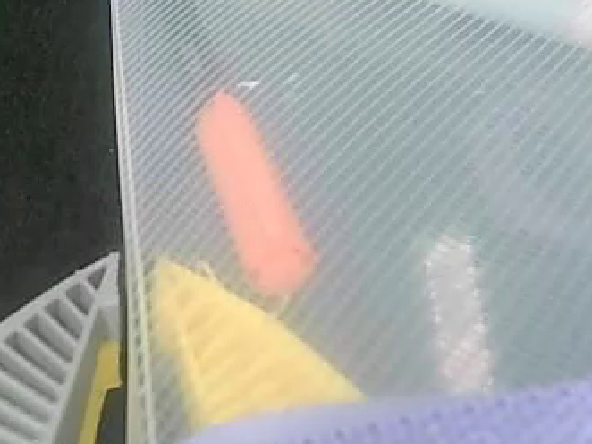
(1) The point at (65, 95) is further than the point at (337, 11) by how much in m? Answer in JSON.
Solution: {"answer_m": 0.087}
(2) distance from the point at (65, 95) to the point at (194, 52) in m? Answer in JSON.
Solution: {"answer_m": 0.116}
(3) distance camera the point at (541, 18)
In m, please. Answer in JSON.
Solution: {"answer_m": 0.220}
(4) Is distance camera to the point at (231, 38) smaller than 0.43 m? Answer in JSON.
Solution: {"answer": true}
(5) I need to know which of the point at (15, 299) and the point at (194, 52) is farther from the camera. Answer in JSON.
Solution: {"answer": "point at (15, 299)"}
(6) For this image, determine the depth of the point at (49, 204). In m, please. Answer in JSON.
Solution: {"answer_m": 0.305}
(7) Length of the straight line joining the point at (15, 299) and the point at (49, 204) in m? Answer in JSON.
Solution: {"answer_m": 0.039}
